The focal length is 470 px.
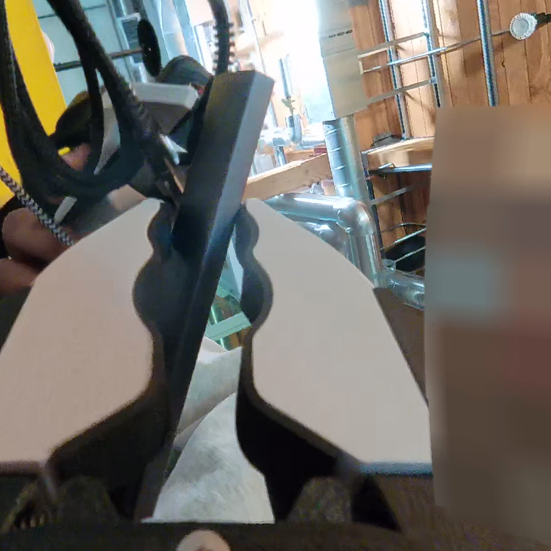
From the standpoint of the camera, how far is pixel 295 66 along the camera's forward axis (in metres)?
3.00

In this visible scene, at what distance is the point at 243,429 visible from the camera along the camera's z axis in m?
0.08

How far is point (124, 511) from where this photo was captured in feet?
0.40

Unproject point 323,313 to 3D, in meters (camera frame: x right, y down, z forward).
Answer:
(0.008, 0.006, 0.090)

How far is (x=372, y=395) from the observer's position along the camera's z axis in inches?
3.01

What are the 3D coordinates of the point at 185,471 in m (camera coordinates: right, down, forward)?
(-0.069, 0.142, 0.351)

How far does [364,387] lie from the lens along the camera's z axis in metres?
0.08

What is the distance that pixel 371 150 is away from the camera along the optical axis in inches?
137.16

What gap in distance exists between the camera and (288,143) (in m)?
3.38

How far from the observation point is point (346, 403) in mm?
75

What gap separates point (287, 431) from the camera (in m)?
0.07
